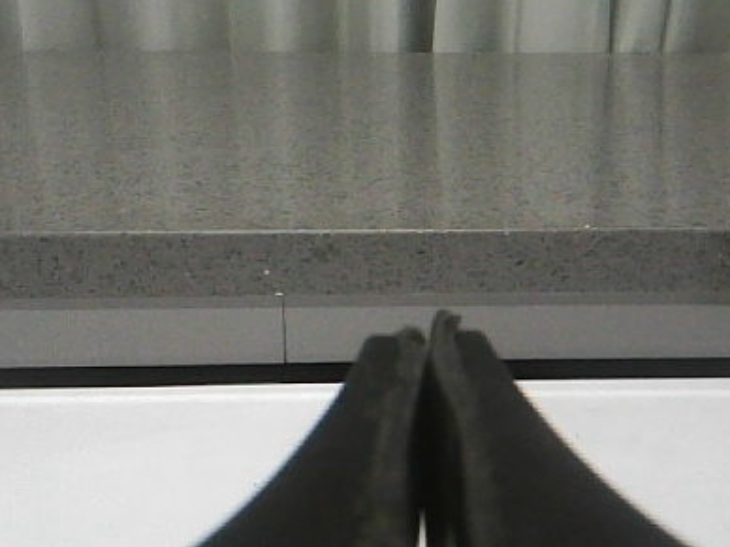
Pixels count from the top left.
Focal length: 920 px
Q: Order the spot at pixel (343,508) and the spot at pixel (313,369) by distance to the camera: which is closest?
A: spot at pixel (343,508)
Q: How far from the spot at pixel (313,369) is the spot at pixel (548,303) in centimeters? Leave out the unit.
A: 14.6
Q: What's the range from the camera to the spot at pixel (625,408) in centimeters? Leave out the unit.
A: 52.1
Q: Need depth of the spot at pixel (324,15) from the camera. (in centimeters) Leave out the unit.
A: 108.7
